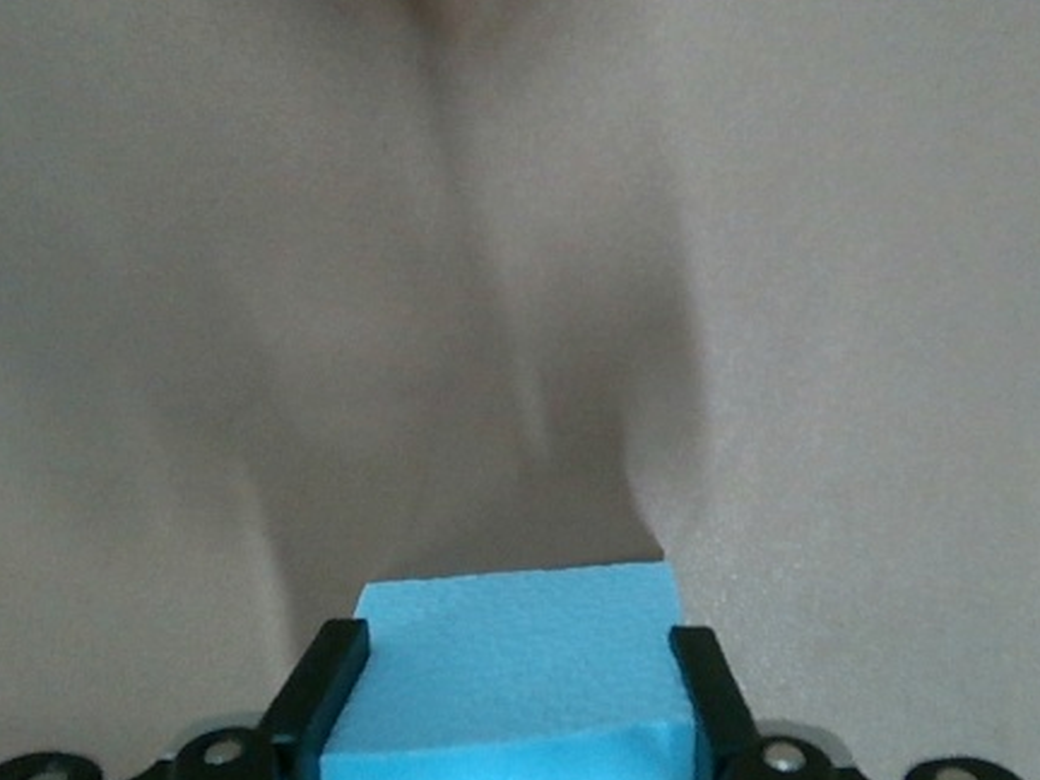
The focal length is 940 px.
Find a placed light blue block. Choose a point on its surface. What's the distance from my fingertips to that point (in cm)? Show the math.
Where the fingertips would meet: pixel (519, 712), depth ≈ 16.4 cm
Placed light blue block: pixel (509, 757), depth ≈ 12.9 cm
Ahead = object depth − fingertip depth = 12.9 − 16.4 = -3.5 cm
Right of the fingertips ≈ 0.1 cm
Down from the fingertips ≈ -0.7 cm
Distance = √(ahead² + right² + down²) = √((-3.5)² + 0.1² + (-0.7)²) = 3.6 cm
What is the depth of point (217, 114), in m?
0.162
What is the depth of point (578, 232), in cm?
17.1
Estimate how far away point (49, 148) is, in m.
0.161
